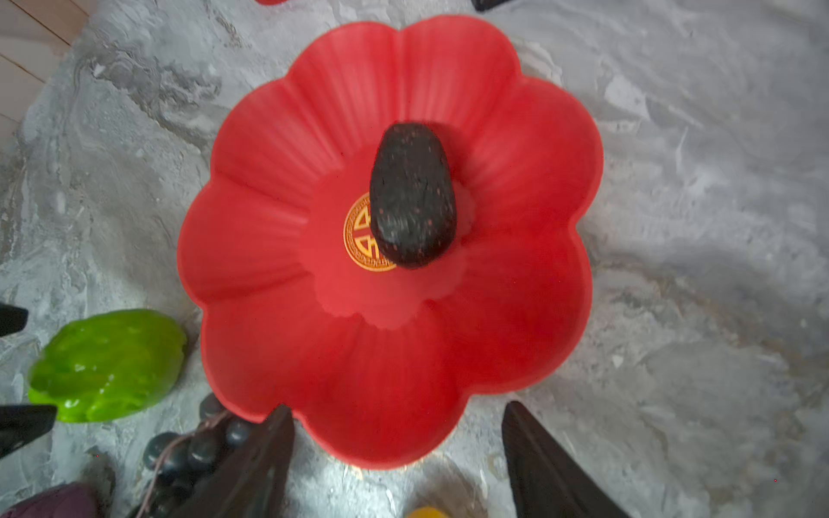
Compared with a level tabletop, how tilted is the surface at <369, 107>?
~45 deg.

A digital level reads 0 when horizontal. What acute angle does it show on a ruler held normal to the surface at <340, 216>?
~89 deg.

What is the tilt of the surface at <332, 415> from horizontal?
~48 deg.

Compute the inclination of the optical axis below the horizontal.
~72 deg.

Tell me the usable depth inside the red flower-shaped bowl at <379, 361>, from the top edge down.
~0.049 meters.

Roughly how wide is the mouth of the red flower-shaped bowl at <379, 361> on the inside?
~0.231 meters.

